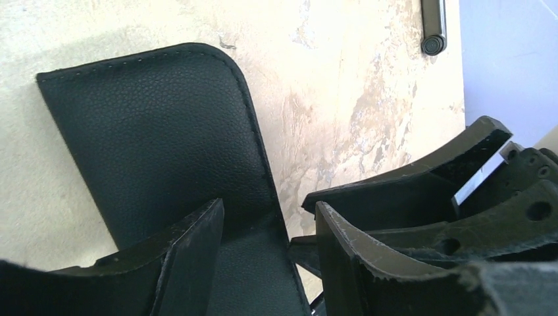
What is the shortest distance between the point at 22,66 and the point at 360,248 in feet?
0.564

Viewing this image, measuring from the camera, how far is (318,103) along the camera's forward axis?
0.265 meters

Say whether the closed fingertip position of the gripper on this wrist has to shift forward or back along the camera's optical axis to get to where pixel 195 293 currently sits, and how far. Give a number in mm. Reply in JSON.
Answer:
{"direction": "back", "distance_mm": 52}

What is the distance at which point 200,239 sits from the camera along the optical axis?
0.102 m

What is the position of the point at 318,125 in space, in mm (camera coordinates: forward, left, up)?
(268, -33, 33)

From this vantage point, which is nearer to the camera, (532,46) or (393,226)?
(393,226)

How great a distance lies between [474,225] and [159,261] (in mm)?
118

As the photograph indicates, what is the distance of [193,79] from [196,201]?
0.062 m

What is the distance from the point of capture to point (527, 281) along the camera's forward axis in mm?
32

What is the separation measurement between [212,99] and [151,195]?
0.058 metres

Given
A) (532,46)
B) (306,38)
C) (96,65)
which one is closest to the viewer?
(96,65)

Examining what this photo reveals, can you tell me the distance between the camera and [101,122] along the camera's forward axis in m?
0.131

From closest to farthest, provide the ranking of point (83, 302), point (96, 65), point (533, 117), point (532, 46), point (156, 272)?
point (83, 302), point (156, 272), point (96, 65), point (532, 46), point (533, 117)

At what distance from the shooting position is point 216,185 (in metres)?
0.153

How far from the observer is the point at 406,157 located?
38.5 cm

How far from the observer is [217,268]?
0.161 metres

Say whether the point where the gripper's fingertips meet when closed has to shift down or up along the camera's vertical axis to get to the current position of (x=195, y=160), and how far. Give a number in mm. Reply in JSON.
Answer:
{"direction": "up", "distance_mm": 24}

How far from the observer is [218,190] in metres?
0.154

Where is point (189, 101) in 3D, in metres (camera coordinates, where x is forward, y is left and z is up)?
(0.139, 0.047, 0.029)

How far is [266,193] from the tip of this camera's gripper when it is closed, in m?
0.020

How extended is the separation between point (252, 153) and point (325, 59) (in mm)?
151

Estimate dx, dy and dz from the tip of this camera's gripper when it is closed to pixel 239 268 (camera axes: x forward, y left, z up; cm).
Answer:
(2.0, 1.8, -4.0)

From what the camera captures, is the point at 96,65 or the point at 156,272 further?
the point at 96,65

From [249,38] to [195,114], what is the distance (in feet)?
0.325

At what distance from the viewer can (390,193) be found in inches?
6.78

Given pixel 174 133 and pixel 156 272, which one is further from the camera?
pixel 174 133

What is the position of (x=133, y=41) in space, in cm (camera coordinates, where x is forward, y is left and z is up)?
(16.2, 8.7, 6.9)
